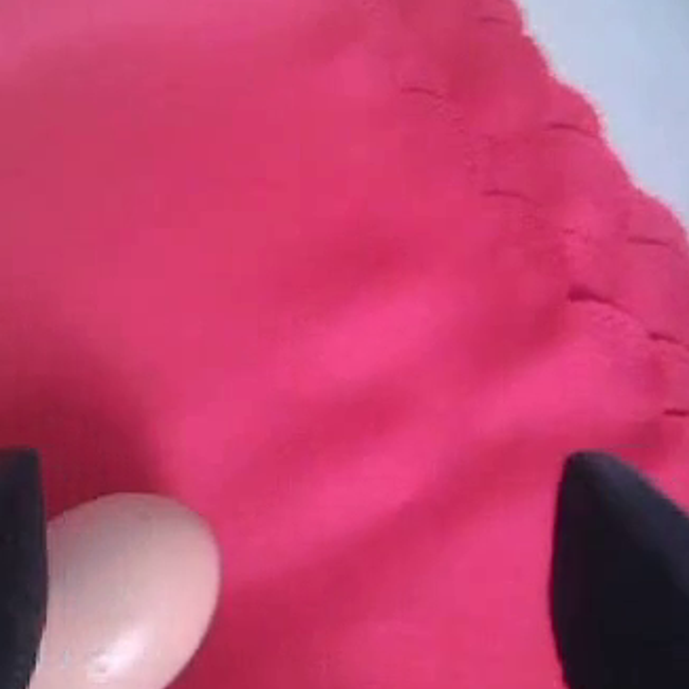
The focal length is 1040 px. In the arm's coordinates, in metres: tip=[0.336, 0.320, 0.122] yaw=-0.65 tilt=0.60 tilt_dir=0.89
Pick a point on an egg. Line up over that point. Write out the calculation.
Egg: pixel (134, 559)
Spot straight below the gripper: (277, 512)
Offset right in the image ≈ -0.031 m
Offset up in the image ≈ -0.009 m
Image right, in the arm's axes = (cos(yaw), sin(yaw)) = (cos(-0.65), sin(-0.65)) = (0.796, -0.605)
Image up, in the arm's axes = (-sin(yaw), cos(yaw)) = (0.605, 0.796)
Move = offset right × image right + offset up × image up = -0.031 × (0.796, -0.605) + (-0.009) × (0.605, 0.796) = (-0.030, 0.012) m
New position = tip + move = (0.336, 0.320) + (-0.030, 0.012) = (0.306, 0.332) m
Distance to move = √((-0.030)² + 0.012²) = 0.032 m
Lined up already (within 0.02 m)? 0.032 ≥ 0.02, so no
